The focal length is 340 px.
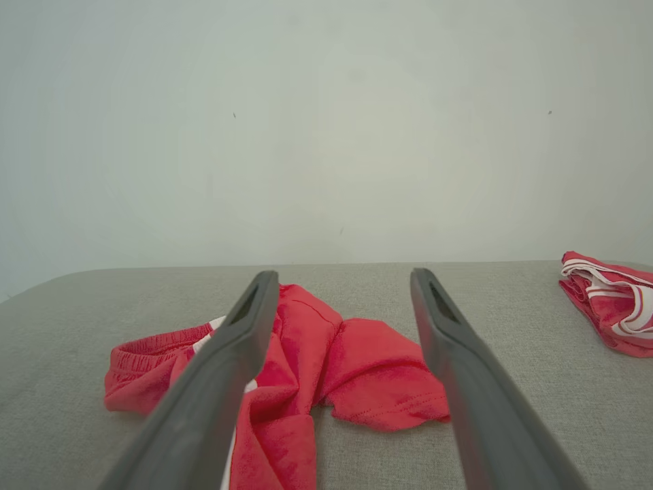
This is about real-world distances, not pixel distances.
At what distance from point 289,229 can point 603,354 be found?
1.923 feet

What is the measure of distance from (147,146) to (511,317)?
2.523ft

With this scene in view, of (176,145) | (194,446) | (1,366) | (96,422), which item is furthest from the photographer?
(176,145)

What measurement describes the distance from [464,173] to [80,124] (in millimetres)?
820

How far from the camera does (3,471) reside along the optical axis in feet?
0.805

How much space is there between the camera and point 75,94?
755 millimetres

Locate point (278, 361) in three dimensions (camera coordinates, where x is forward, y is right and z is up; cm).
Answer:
(24.8, -3.6, -8.7)

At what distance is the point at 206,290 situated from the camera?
1.582 feet

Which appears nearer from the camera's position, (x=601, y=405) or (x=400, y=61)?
(x=601, y=405)

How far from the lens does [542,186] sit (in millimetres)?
588

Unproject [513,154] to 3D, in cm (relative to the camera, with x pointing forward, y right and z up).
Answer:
(58.5, 33.8, 16.5)

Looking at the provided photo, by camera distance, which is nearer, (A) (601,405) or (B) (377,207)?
(A) (601,405)

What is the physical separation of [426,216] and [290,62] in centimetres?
37.9

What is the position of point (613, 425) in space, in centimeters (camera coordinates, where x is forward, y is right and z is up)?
(20.5, 20.4, -12.8)

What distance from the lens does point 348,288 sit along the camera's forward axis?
436mm

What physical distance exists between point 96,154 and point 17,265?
1.523 ft

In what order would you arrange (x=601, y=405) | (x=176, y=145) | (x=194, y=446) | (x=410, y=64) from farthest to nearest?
1. (x=176, y=145)
2. (x=410, y=64)
3. (x=601, y=405)
4. (x=194, y=446)

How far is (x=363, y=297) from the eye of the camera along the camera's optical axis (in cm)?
40.8

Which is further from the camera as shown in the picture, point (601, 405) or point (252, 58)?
point (252, 58)

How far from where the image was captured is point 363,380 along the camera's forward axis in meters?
0.242

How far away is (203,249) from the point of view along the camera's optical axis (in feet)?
2.627

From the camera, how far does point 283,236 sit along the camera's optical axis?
2.438 ft

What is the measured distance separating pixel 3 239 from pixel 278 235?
79.3 centimetres
